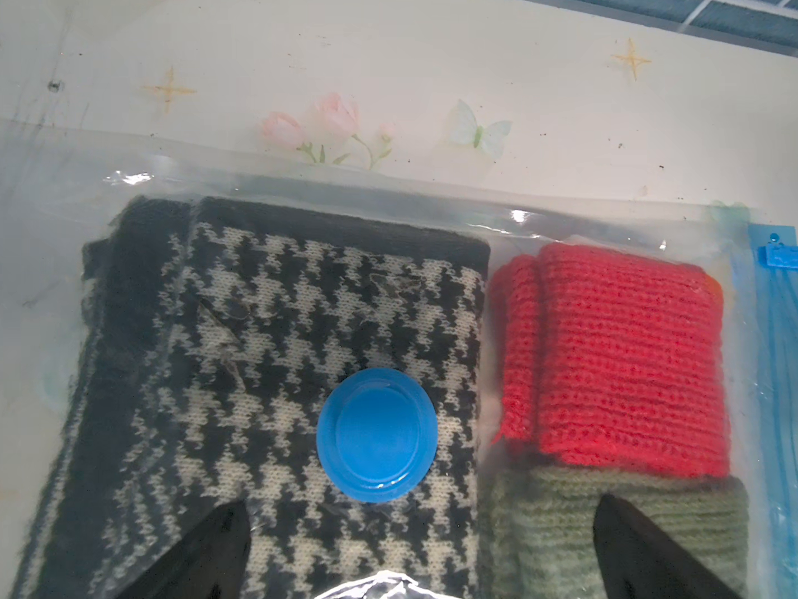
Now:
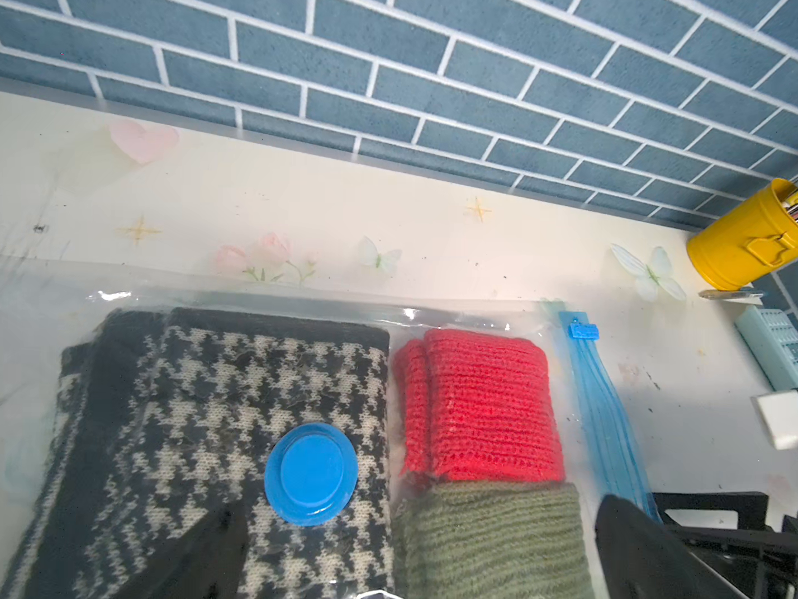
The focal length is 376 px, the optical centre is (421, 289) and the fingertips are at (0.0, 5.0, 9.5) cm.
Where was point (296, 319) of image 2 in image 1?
[361, 220]
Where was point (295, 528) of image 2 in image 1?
[354, 501]
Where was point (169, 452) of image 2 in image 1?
[200, 390]
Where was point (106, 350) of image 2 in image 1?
[124, 251]
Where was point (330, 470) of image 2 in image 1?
[401, 431]
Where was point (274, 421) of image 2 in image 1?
[330, 360]
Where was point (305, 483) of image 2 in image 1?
[368, 446]
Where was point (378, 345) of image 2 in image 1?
[474, 264]
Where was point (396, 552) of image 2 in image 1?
[482, 540]
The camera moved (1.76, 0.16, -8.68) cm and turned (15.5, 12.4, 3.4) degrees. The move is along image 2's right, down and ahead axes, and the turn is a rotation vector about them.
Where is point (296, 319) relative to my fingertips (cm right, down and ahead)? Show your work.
In image 1: (361, 220)
Lens distortion: small
Corrected for the turn = (361, 220) rotated by (-15.5, -12.4, -3.4) degrees = (273, 328)
Shift in x = 273 - 296 = -23 px
Pixels from centre = 273 - 421 = -148 px
Depth = (focal length * move right - pixels from centre * move ahead) / shift = (376 * 1.76 - (-148) * (-8.68)) / (-23) = (661.76 - 1284.64) / (-23) = -622.88 / (-23) = 27.1 cm
Right of the camera ~ -9.0 cm
Down from the camera ~ 2.0 cm
From the fingertips = (right, down, depth) - fingertips = (-9.0, 2.0, 27.1) - (0.0, 5.0, 9.5) = (-9.0, -3.0, 17.6) cm
Between the fingers? no
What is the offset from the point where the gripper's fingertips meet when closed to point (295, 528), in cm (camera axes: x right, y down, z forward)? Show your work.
In image 1: (354, 501)
Lens distortion: small
Corrected for the turn = (354, 501) rotated by (-15.5, -12.4, -3.4) degrees = (257, 697)
Shift in y = 697 - 528 = 169 px
Pixels from centre = 697 - 289 = 408 px
Depth = (focal length * move down - pixels from centre * move ahead) / shift = (376 * 0.16 - 408 * (-8.68)) / 169 = (60.16 - (-3541.44)) / 169 = 3601.6 / 169 = 21.3 cm
Right of the camera ~ -7.1 cm
Down from the camera ~ 12.6 cm
From the fingertips = (right, down, depth) - fingertips = (-7.1, 12.6, 21.3) - (0.0, 5.0, 9.5) = (-7.1, 7.6, 11.8) cm
Between the fingers? no
